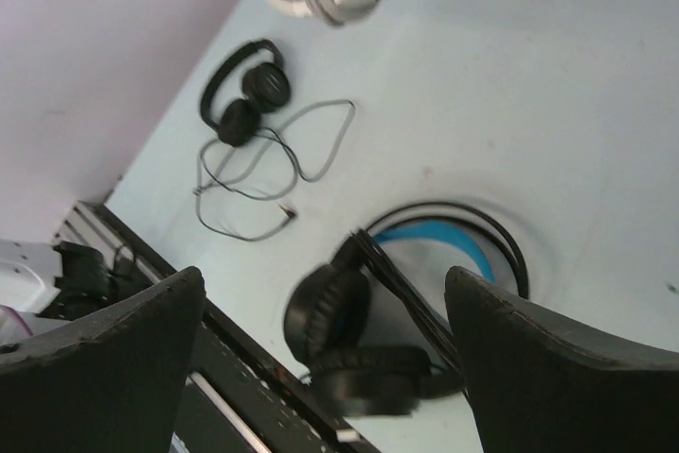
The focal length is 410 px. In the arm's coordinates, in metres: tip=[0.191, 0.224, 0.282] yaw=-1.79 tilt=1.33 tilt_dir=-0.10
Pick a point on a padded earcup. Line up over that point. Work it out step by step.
Padded earcup: at (328, 302)
Spot straight below the gripper: (464, 353)
Gap right in the picture: about -0.089 m
Gap up in the picture: about 0.037 m
Picture right, in the arm's axes = (cos(yaw), sin(yaw)) = (cos(-1.79), sin(-1.79)) = (-0.217, -0.976)
Picture up, in the arm's axes = (-sin(yaw), cos(yaw)) = (0.976, -0.217)
Move = gap right * picture right + gap up * picture up = -0.089 * (-0.217, -0.976) + 0.037 * (0.976, -0.217) = (0.055, 0.079) m
Target = tip + move = (0.191, 0.224) + (0.055, 0.079) = (0.246, 0.303) m
Distance to move = sqrt(0.055^2 + 0.079^2) = 0.096 m
Lined up before the move (within 0.02 m)? 0.096 >= 0.02, so no
